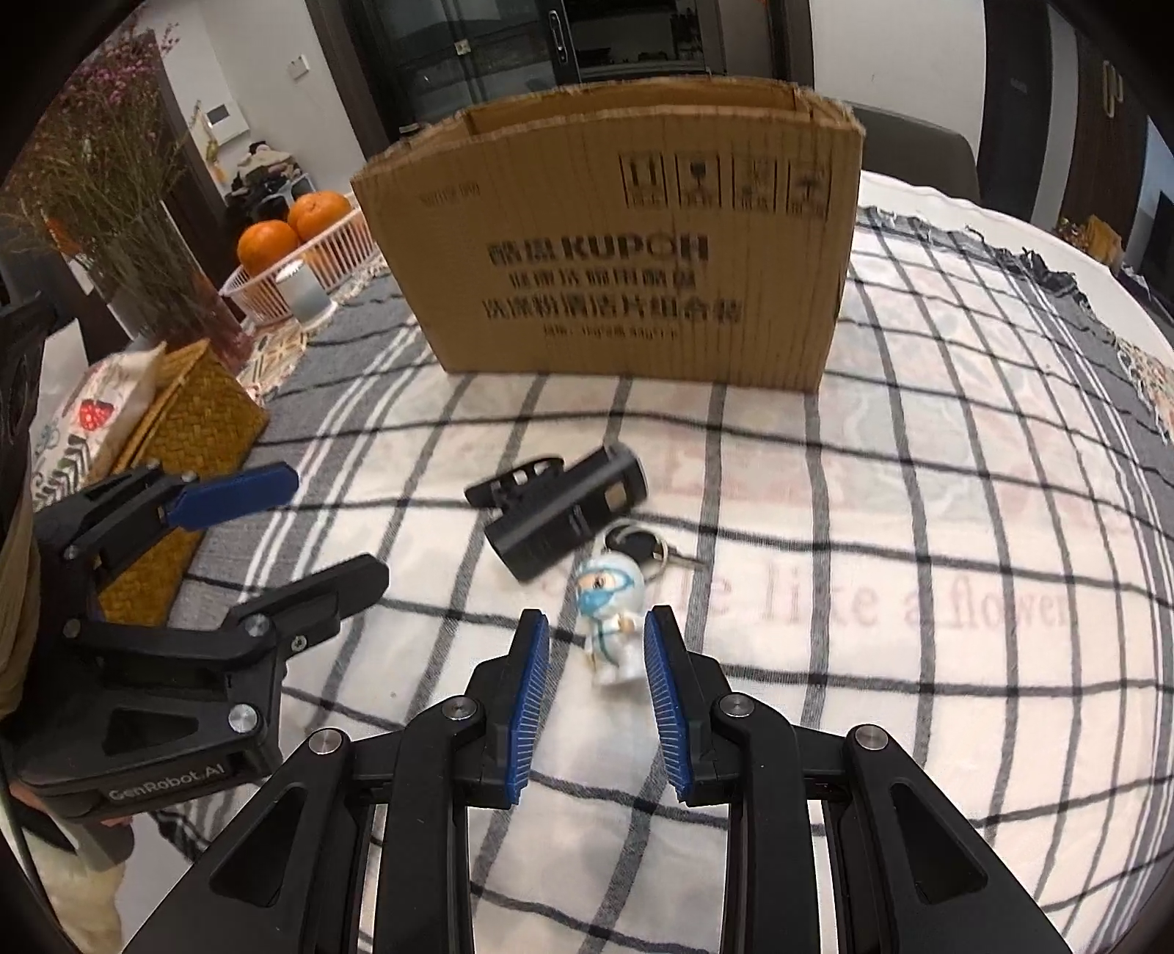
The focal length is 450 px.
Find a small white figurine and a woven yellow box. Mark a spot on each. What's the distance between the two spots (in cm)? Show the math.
Small white figurine: at (609, 581), depth: about 16.0 cm
Woven yellow box: at (210, 435), depth: about 24.8 cm
Difference in the image plane: about 30.6 cm
Depth difference = 24.8 - 16.0 = 8.8 cm
Straight-line distance = sqrt(difference in the image plane^2 + depth difference^2) = sqrt(30.6^2 + 8.8^2) = 31.8 cm
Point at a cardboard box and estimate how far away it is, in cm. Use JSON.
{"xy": [650, 227], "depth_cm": 16.1}
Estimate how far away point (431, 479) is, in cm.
23.4
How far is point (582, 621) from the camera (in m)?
0.180
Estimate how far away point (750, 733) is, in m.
0.069
